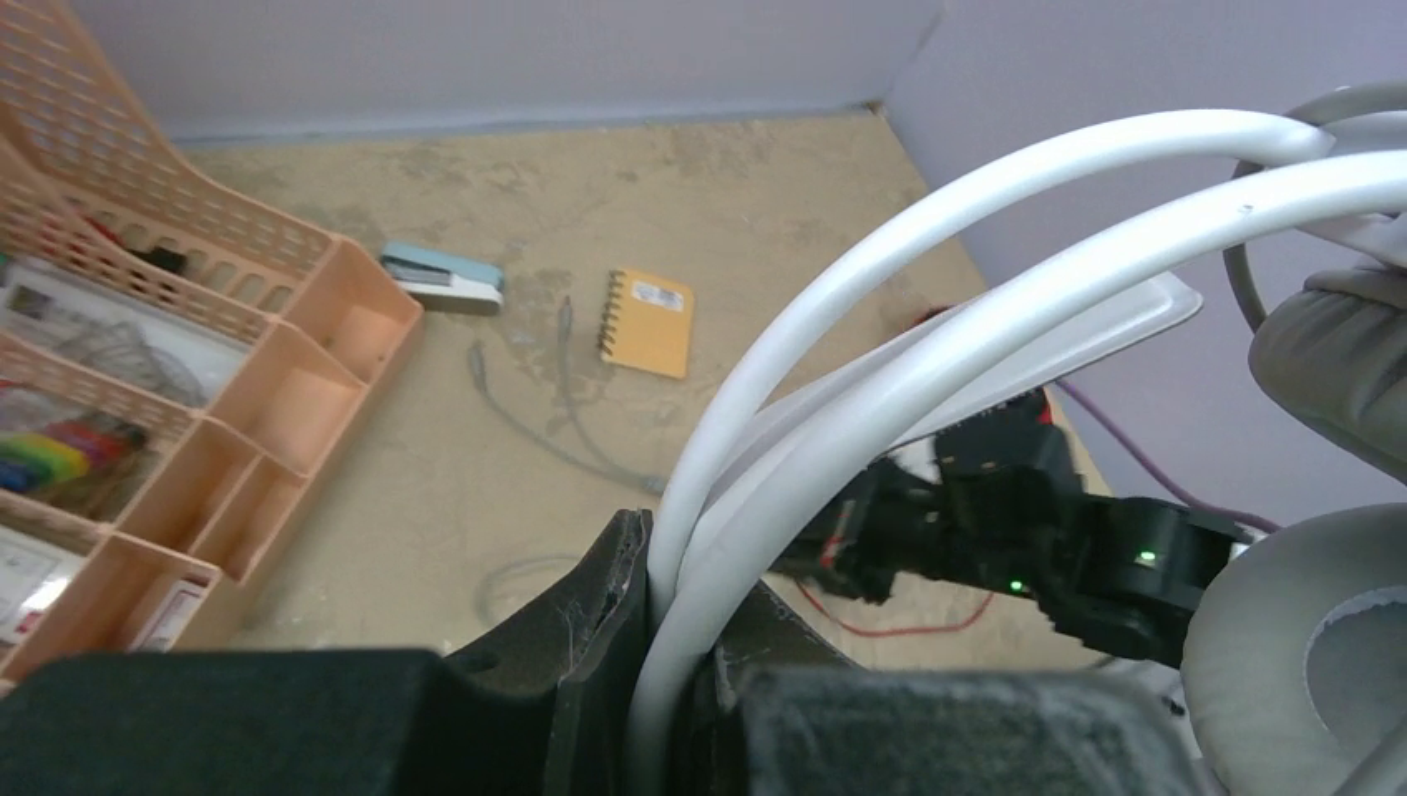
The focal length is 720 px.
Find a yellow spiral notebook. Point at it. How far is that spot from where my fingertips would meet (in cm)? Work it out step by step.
Where the fingertips would meet: at (676, 525), depth ≈ 14.8 cm
Yellow spiral notebook: at (647, 319), depth ≈ 67.9 cm
Ahead = object depth - fingertip depth = 67.9 - 14.8 = 53.1 cm
Right of the fingertips ≈ -5.5 cm
Down from the fingertips ≈ -10.6 cm
Straight-line distance = √(ahead² + right² + down²) = √(53.1² + (-5.5)² + (-10.6)²) = 54.4 cm
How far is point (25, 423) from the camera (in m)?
0.45
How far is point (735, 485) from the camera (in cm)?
10.3
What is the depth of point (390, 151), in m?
0.68
